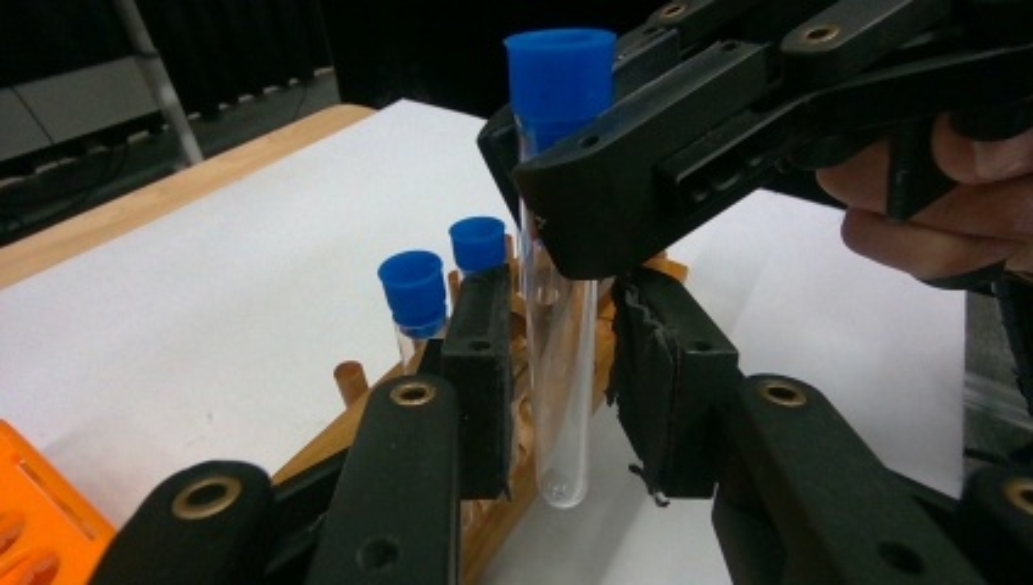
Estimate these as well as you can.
the blue cap at x=410, y=271 span: 2.2 cm
which nearer the blue-capped test tube at x=561, y=59 vs the blue cap at x=410, y=271: The blue-capped test tube
the blue cap at x=410, y=271 physical width: 1.4 cm
